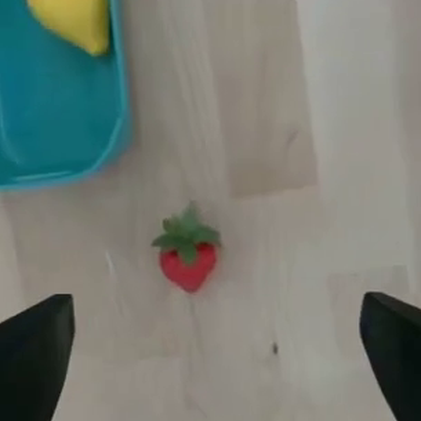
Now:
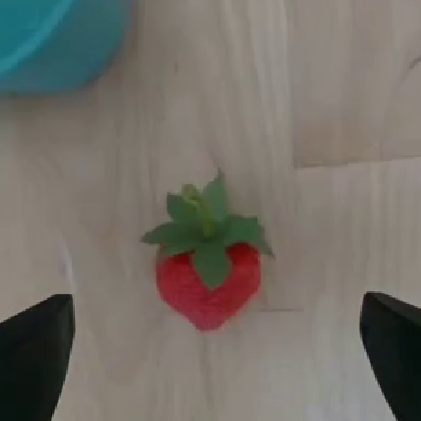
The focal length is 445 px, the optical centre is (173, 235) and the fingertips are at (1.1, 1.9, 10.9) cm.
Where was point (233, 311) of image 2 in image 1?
[204, 280]
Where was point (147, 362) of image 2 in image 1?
[159, 316]
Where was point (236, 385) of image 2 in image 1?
[211, 324]
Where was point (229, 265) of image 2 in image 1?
[197, 255]
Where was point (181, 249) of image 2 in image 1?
[172, 248]
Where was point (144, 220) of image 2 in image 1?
[151, 234]
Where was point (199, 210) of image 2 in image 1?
[181, 227]
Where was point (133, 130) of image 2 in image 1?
[141, 187]
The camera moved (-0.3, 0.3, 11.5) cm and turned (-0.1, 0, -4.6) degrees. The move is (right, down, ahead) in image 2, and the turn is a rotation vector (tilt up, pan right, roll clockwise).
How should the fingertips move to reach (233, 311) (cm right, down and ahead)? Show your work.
In image 1: (204, 280)
Lens distortion: small
Without the rotation = (204, 280) rotated by (0.1, 0, 4.6) degrees = (200, 282)
Parallax in x = 200 - 233 = -33 px
Pixels from centre = 200 - 173 = 27 px
Depth = (focal length * move right - pixels from centre * move ahead) / parallax = (445 * (-0.3) - 27 * 11.5) / (-33) = (-133.5 - 310.5) / (-33) = -444 / (-33) = 13.5 cm
Right of the camera = (x - centre x) * depth / focal length = (233 - 173) * 13.5 / 445 = 1.8 cm
Down from the camera = (y - centre y) * depth / focal length = (311 - 235) * 13.5 / 445 = 2.3 cm
Offset = (right, down, depth) - fingertips = (1.8, 2.3, 13.5) - (1.1, 1.9, 10.9) = (0.7, 0.4, 2.6) cm
Between the fingers? no
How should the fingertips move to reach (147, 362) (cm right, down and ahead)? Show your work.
In image 1: (159, 316)
Lens distortion: small
Without the rotation = (159, 316) rotated by (0.1, 0, 4.6) degrees = (153, 314)
Parallax in y = 314 - 362 = -48 px
Pixels from centre = 314 - 235 = 79 px
Depth = (focal length * move down - pixels from centre * move ahead) / parallax = (445 * 0.3 - 79 * 11.5) / (-48) = (133.5 - 908.5) / (-48) = -775 / (-48) = 16.1 cm
Right of the camera = (x - centre x) * depth / focal length = (147 - 173) * 16.1 / 445 = -0.9 cm
Down from the camera = (y - centre y) * depth / focal length = (362 - 235) * 16.1 / 445 = 4.6 cm
Offset = (right, down, depth) - fingertips = (-0.9, 4.6, 16.1) - (1.1, 1.9, 10.9) = (-2.0, 2.7, 5.2) cm
Between the fingers? no
